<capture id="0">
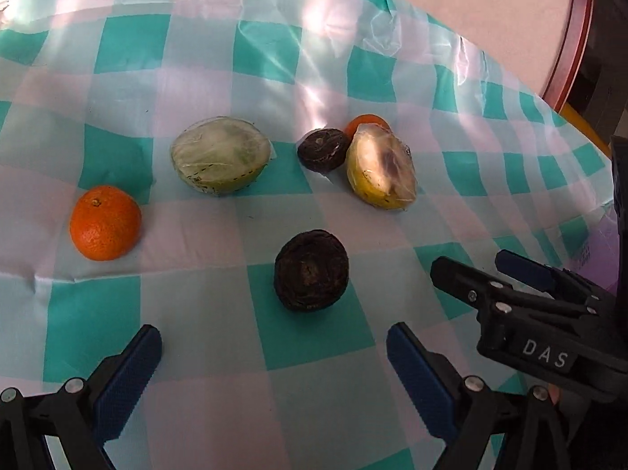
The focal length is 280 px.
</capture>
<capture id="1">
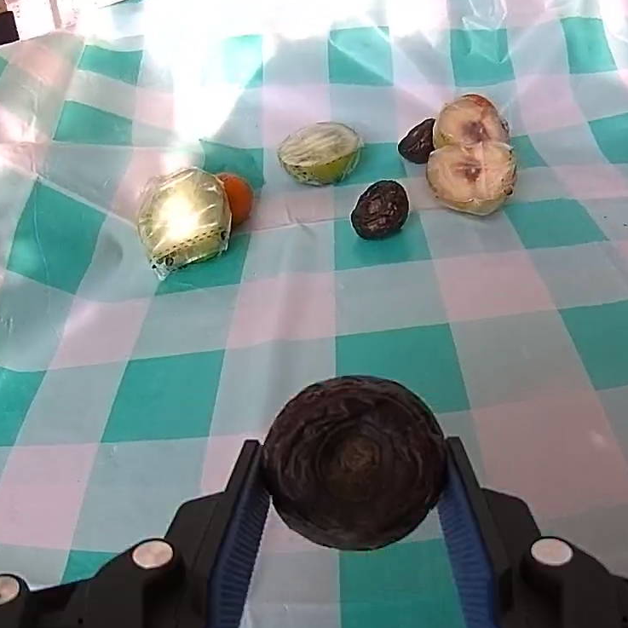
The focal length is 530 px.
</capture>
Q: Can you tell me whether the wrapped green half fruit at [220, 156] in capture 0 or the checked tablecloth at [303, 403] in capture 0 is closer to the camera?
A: The checked tablecloth
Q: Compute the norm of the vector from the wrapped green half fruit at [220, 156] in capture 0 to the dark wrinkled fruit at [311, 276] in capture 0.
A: Approx. 8.8 centimeters
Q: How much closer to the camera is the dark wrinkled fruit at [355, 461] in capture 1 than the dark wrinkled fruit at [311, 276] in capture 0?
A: 2.1 centimeters
